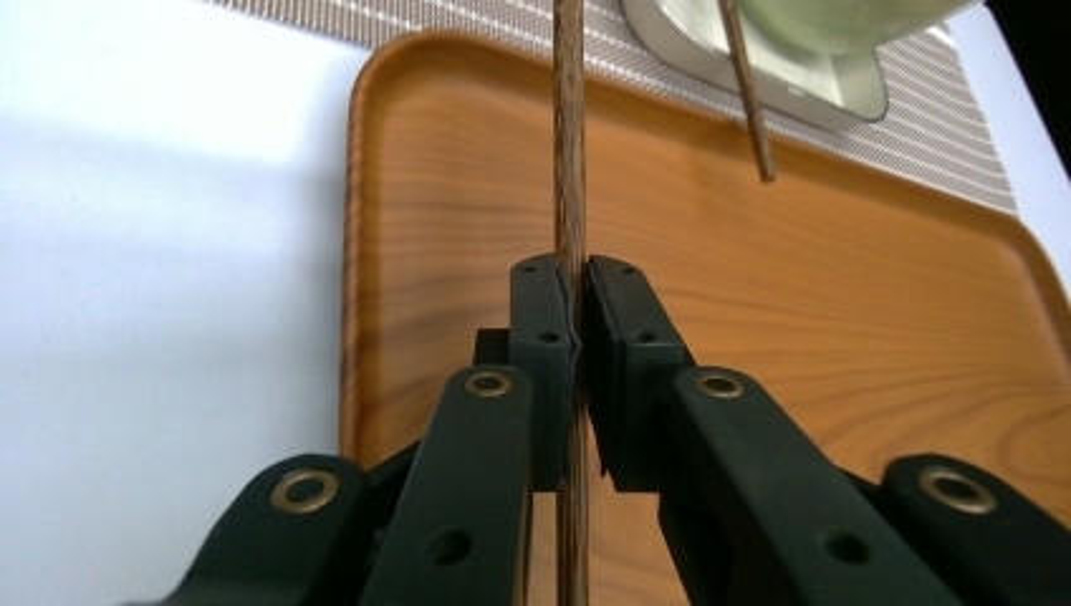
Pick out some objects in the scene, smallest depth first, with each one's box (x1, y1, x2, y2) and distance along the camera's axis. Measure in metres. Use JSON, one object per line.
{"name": "brown wooden tray", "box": [341, 33, 1071, 603], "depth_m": 0.223}
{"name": "white dish", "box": [621, 0, 889, 129], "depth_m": 0.258}
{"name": "striped placemat", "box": [207, 0, 1015, 212], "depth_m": 0.317}

